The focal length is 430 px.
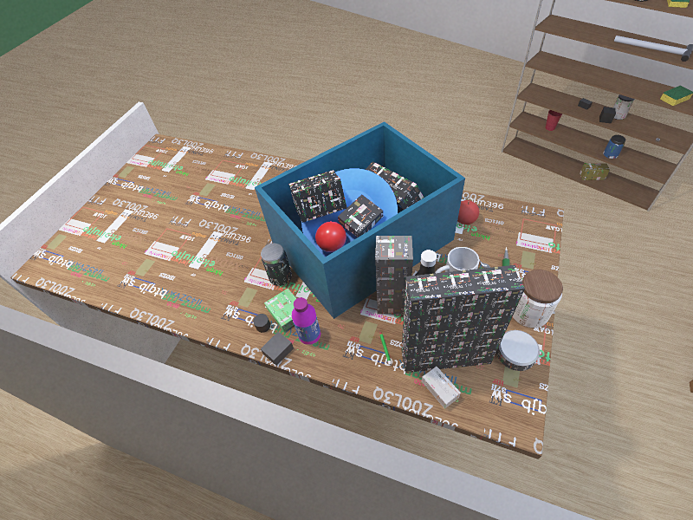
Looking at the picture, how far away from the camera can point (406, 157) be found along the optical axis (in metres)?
1.12

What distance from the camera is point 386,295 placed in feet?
3.18

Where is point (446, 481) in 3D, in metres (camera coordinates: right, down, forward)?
(0.067, 0.149, 0.286)

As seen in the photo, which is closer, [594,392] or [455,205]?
[455,205]

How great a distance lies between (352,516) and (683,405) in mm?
1742

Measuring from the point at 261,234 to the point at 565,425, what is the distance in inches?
54.36

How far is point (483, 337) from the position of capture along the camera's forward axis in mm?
832

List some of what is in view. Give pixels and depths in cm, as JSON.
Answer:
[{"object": "box", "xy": [318, 196], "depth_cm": 98.0}, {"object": "jar", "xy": [276, 264], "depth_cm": 103.7}]

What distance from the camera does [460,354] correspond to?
88.3cm

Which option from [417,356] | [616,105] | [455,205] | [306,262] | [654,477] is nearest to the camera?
[417,356]

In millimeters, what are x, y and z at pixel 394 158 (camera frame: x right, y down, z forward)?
(133, -281, 1175)

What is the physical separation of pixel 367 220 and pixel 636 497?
142.7 cm

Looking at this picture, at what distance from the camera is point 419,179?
1.13m

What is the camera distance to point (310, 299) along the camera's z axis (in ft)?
3.53

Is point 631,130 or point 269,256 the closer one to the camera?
point 269,256

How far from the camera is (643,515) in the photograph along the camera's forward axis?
1459 mm

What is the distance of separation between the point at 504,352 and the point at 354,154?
0.62 meters

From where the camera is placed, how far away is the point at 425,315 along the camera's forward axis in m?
0.75
